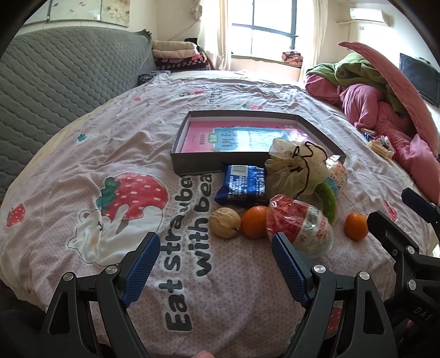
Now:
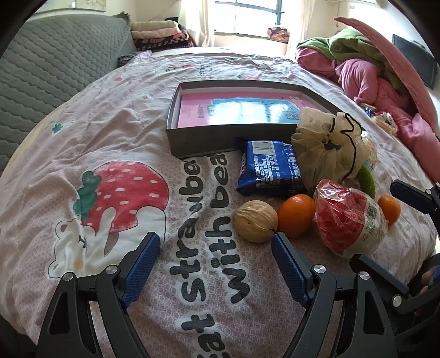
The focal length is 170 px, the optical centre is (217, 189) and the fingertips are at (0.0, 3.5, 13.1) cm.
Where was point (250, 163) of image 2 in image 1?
[226, 182]
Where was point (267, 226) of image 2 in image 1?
[230, 225]
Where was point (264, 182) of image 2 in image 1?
[234, 195]
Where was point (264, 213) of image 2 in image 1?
[228, 215]
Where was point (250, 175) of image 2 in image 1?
[225, 190]
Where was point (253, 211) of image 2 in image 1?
[220, 213]
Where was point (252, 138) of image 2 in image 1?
[233, 163]
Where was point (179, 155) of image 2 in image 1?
[180, 173]
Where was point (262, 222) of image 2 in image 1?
[225, 221]
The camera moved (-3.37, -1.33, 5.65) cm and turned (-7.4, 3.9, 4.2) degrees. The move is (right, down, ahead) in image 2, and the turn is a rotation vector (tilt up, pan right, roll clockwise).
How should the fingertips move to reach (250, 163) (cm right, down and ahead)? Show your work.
Match in image 1: (226, 182)
Lens distortion: small
Corrected for the turn = (226, 182) rotated by (7.4, -3.9, -4.2) degrees = (213, 160)
Disparity in x = 213 − 250 = -37 px
Pixels from centre = 213 − 217 = -4 px
Depth = (focal length × move right − pixels from centre × move ahead) / disparity = (170 × (-3.37) − (-4) × 5.65) / (-37) = (-572.9 − (-22.6)) / (-37) = -550.3 / (-37) = 14.9 cm
Right of the camera = (x − centre x) × depth / focal length = (250 − 217) × 14.9 / 170 = 2.9 cm
Down from the camera = (y − centre y) × depth / focal length = (163 − 189) × 14.9 / 170 = -2.3 cm
From the fingertips = (right, down, depth) − fingertips = (2.9, -2.3, 14.9) − (0.0, 3.5, 13.1) = (2.9, -5.8, 1.8) cm
Would closing now pinch that exact spot? no
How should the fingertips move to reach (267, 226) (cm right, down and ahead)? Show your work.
Match in image 1: (230, 225)
Lens distortion: small
Corrected for the turn = (230, 225) rotated by (7.4, -3.9, -4.2) degrees = (220, 202)
Disparity in x = 220 − 267 = -47 px
Pixels from centre = 220 − 217 = 3 px
Depth = (focal length × move right − pixels from centre × move ahead) / disparity = (170 × (-3.37) − 3 × 5.65) / (-47) = (-572.9 − 16.95) / (-47) = -589.85 / (-47) = 12.6 cm
Right of the camera ≈ 3.9 cm
Down from the camera ≈ 2.9 cm
From the fingertips = (right, down, depth) − fingertips = (3.9, 2.9, 12.6) − (0.0, 3.5, 13.1) = (3.9, -0.6, -0.5) cm
Would closing now pinch that exact spot? maybe
